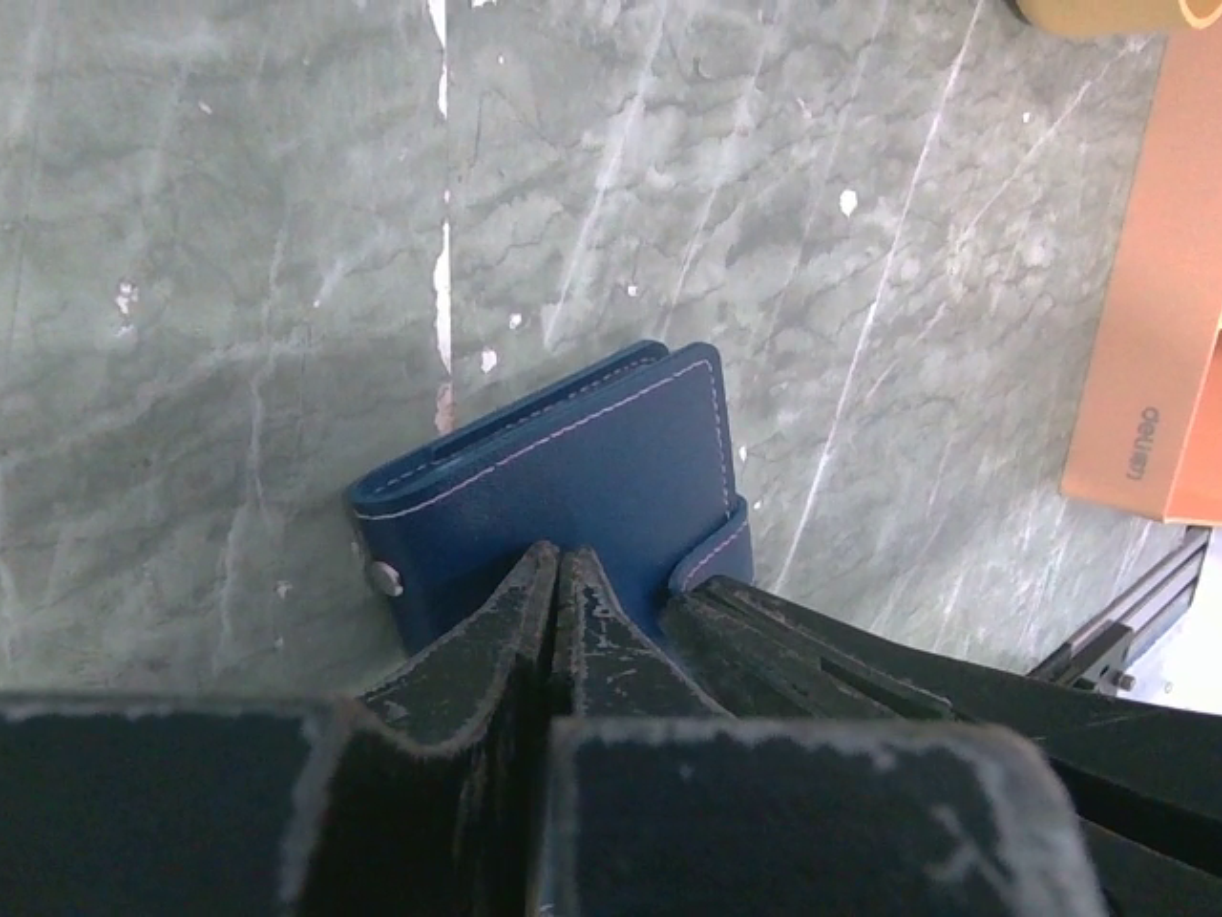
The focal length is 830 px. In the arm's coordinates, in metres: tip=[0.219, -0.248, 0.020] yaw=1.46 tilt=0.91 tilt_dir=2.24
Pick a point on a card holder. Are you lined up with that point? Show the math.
Card holder: pixel (592, 467)
Spot straight below the gripper: (505, 533)
Gap right in the image: about 0.009 m
Gap up in the image: about 0.015 m
Image right, in the arm's axes = (cos(yaw), sin(yaw)) = (cos(1.46), sin(1.46)) = (0.111, 0.994)
Image up, in the arm's axes = (-sin(yaw), cos(yaw)) = (-0.994, 0.111)
Move = gap right * image right + gap up * image up = 0.009 * (0.111, 0.994) + 0.015 * (-0.994, 0.111) = (-0.014, 0.011) m
New position = tip + move = (0.219, -0.248) + (-0.014, 0.011) = (0.205, -0.237) m
Length of the move = sqrt((-0.014)^2 + 0.011^2) = 0.018 m
Lined up (within 0.02 m)? 0.018 < 0.02, so yes
